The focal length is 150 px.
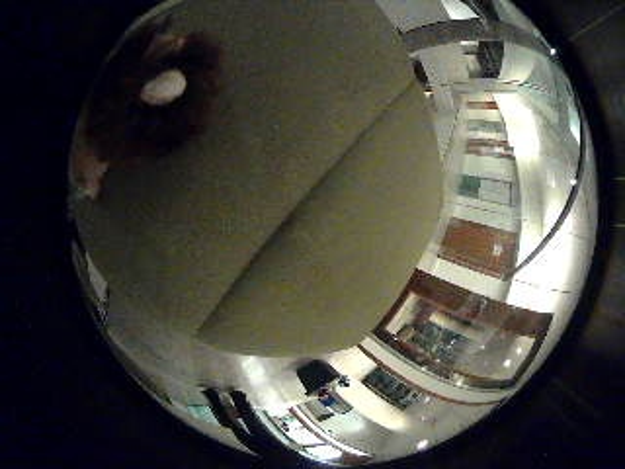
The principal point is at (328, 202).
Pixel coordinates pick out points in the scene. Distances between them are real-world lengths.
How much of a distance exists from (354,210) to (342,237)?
4.1cm

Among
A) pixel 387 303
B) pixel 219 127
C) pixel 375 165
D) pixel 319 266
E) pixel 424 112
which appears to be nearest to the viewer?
pixel 219 127

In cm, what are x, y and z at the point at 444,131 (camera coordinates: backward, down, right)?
(-265.1, -160.0, 269.4)

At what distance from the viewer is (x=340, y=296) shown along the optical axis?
22.7 cm

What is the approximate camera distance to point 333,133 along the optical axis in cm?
15.6

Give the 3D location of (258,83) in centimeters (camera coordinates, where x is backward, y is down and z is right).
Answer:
(-9.8, -10.4, -6.3)

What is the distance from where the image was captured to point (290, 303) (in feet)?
0.548

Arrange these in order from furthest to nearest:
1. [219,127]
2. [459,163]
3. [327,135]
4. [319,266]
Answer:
[459,163] → [319,266] → [327,135] → [219,127]

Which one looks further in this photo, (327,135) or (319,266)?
(319,266)

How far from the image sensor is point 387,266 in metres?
0.308

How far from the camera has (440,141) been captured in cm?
252.9

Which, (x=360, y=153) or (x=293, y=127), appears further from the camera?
(x=360, y=153)

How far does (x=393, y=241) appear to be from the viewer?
295 millimetres

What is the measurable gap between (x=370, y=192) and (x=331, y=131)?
0.105 metres

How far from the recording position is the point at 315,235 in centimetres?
16.9

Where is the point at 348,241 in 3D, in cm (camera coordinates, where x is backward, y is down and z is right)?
(-20.5, 6.0, 2.7)

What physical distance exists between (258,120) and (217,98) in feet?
0.136

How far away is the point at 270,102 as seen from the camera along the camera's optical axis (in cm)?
11.0

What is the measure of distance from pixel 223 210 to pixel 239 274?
7.3 cm

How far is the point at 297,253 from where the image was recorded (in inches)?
6.29

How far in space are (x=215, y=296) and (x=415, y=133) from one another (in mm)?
435

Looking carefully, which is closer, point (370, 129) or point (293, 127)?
point (293, 127)

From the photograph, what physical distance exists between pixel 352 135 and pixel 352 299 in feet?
0.960
